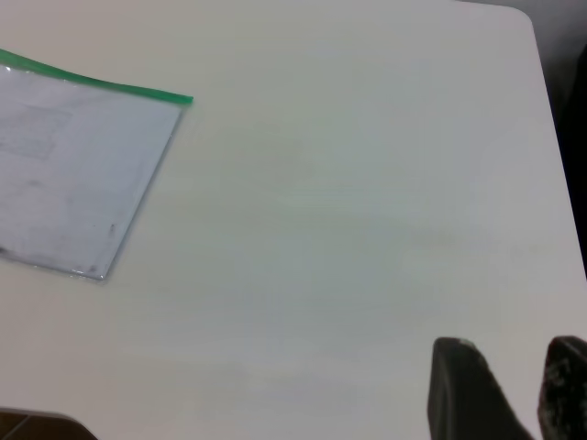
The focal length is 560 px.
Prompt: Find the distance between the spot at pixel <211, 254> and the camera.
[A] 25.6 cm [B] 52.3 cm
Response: [B]

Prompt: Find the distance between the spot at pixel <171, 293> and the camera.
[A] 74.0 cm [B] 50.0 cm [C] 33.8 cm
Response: [B]

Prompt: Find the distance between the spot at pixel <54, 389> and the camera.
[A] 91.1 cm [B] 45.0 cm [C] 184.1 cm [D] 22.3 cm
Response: [B]

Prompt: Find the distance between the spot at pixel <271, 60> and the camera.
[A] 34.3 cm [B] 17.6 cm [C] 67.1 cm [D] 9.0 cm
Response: [C]

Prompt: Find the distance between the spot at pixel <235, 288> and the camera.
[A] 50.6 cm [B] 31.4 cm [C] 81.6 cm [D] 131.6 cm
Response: [A]

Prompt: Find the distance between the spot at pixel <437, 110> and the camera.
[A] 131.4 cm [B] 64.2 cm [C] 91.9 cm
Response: [B]

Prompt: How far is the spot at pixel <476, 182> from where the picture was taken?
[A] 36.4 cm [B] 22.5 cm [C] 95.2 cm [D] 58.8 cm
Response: [D]

